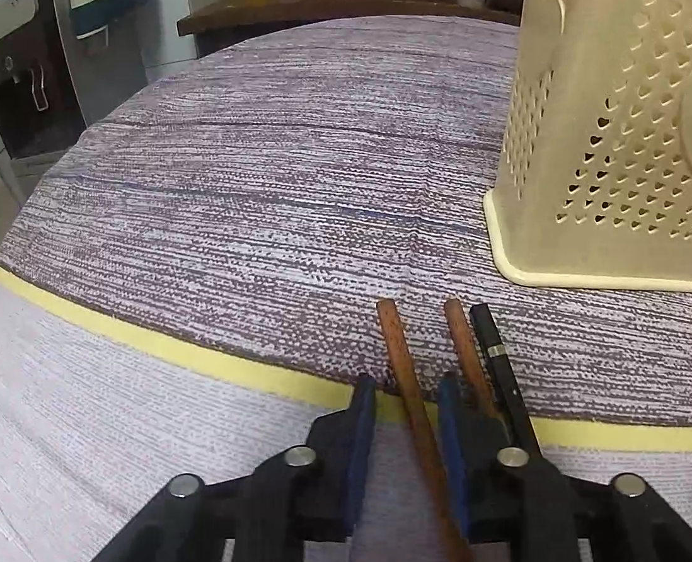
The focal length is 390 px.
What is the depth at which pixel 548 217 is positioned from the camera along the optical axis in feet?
0.413

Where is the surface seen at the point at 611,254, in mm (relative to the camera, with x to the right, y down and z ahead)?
(110, -12, 134)

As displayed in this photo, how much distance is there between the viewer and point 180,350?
0.145 m

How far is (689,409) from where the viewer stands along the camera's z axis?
0.347ft

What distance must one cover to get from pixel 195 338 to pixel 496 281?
0.128 meters

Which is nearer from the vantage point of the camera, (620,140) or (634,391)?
(620,140)

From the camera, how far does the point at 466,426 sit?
87mm

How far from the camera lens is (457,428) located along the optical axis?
0.087 meters

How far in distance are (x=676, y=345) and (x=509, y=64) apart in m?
0.311

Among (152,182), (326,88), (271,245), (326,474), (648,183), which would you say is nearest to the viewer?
(326,474)

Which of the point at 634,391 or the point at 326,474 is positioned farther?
the point at 634,391

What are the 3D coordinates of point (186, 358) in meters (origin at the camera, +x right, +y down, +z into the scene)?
(-0.064, 0.030, 0.143)

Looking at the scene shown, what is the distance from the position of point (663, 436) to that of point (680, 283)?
85 mm

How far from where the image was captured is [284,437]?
0.122m

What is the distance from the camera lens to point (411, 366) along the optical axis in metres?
0.131

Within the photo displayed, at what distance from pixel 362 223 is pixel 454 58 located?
0.823 ft

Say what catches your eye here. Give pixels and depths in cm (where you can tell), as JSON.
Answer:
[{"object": "purple striped tablecloth", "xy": [217, 177], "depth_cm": 21.3}, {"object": "water dispenser", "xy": [29, 72]}, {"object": "brown chopstick", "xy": [406, 360], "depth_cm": 13.2}, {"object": "beige perforated utensil holder", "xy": [658, 128], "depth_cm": 8.4}]

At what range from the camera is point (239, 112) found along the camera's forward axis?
264mm
